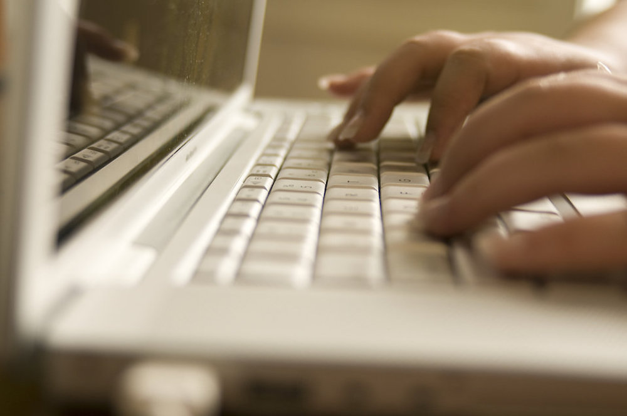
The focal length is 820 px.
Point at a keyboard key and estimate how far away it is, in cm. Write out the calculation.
Pixel: (274, 272)
Endpoints: (239, 270), (310, 274)
Size in the image = sqrt((310 - 239)^2 + (274 - 270)^2) = 71 px
True size ≈ 1.7 cm
Distance from the camera = focal length * true size / size in the image = 820 * 1.7 / 71 = 19.6 cm
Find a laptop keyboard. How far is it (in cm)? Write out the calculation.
Pixel: (340, 216)
Endpoints: (222, 221), (556, 208)
Size in the image = sqrt((556 - 222)^2 + (221 - 208)^2) = 334 px
True size ≈ 9.0 cm
Distance from the camera = focal length * true size / size in the image = 820 * 9.0 / 334 = 22.1 cm
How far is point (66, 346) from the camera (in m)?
0.169
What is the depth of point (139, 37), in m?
0.247
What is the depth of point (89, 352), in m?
0.170
